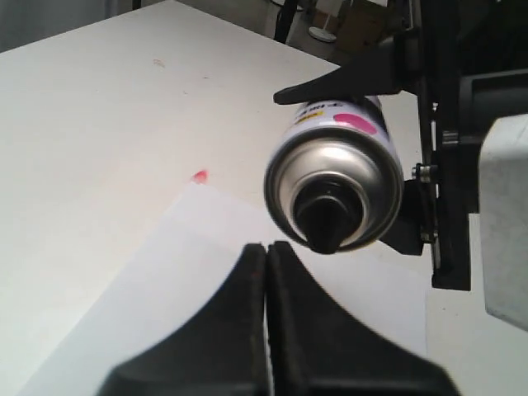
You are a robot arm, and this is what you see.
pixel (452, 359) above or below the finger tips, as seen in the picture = below
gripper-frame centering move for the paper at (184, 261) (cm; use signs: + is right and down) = (-6.2, +9.9)
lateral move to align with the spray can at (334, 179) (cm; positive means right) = +2.6
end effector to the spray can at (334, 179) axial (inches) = 1.7
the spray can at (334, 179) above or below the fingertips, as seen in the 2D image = above
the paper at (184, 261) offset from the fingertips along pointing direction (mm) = 172
